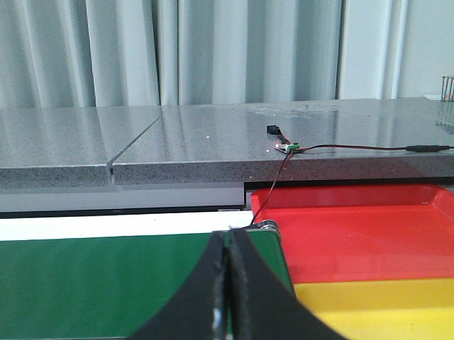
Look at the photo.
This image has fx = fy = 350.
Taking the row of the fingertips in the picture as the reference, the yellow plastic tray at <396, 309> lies below it.
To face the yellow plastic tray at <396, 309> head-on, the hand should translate 17.5 cm to the right and 20.4 cm down.
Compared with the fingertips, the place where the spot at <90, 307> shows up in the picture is lower.
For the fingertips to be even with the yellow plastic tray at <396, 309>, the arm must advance 19.5 cm.
